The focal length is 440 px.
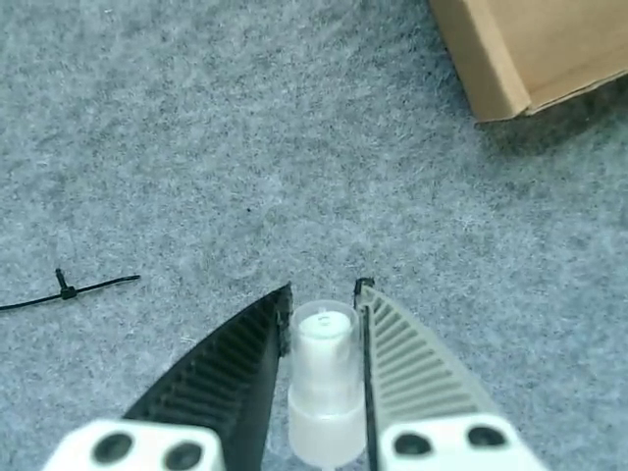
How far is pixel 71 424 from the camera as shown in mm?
211

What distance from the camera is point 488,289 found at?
0.176 metres

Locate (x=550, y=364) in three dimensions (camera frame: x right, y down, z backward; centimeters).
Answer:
(9.6, 5.2, -18.0)

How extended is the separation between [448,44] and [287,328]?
0.357 feet

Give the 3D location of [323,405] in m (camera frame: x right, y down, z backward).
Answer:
(0.003, 0.049, -0.128)

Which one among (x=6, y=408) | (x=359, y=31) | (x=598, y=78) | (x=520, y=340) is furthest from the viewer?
(x=6, y=408)

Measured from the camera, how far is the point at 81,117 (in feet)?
0.578

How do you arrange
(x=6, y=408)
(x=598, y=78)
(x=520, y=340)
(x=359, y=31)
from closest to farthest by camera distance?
(x=598, y=78) < (x=359, y=31) < (x=520, y=340) < (x=6, y=408)

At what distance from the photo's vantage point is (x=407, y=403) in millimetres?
88

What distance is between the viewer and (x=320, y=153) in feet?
0.556

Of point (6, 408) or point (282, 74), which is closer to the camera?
point (282, 74)

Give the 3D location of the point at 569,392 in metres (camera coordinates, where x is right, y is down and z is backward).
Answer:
(0.105, 0.065, -0.182)

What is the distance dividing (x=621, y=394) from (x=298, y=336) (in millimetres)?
146

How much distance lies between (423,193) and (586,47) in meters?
0.073

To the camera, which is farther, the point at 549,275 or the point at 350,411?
the point at 549,275

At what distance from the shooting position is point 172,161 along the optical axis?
0.176m

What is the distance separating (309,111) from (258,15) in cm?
3.8

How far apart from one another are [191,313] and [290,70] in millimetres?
108

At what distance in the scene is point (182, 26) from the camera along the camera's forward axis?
0.539 feet

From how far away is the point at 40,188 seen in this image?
18.5 centimetres

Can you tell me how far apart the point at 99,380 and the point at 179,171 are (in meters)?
0.105

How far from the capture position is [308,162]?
0.560ft

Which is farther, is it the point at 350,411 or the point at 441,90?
the point at 441,90
